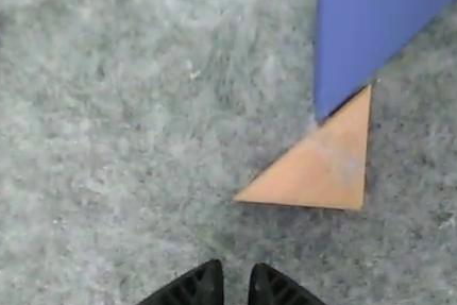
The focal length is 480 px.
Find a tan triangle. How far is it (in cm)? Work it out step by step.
Position in the image: (322, 169)
Opposite edges: (301, 140), (357, 209)
Apparent size = √((357 − 301)² + (209 − 140)²) = 89 px
Physical size ≈ 2.4 cm
Distance from the camera = focal length × physical size / apparent size = 480 × 2.4 / 89 = 12.9 cm
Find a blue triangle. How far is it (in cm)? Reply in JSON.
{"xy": [386, 10], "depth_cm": 12.9}
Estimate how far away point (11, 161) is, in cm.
12.9
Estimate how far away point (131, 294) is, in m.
0.136
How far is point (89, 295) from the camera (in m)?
0.134
